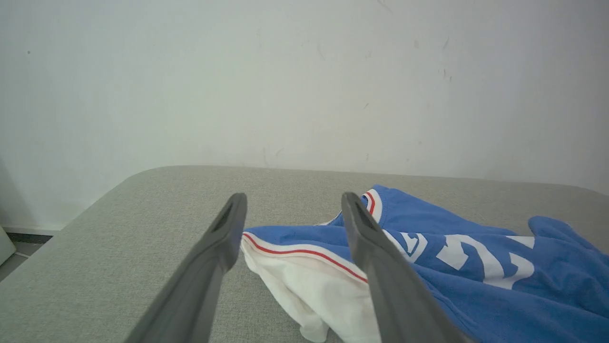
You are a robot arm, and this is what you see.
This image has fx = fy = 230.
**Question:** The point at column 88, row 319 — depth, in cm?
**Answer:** around 20.3cm

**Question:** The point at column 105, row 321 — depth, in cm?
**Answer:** around 20.3cm

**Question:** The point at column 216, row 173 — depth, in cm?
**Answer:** around 47.1cm

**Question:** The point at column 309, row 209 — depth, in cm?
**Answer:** around 34.6cm

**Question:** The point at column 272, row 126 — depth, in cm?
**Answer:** around 57.8cm

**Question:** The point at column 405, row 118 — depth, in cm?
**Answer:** around 56.6cm

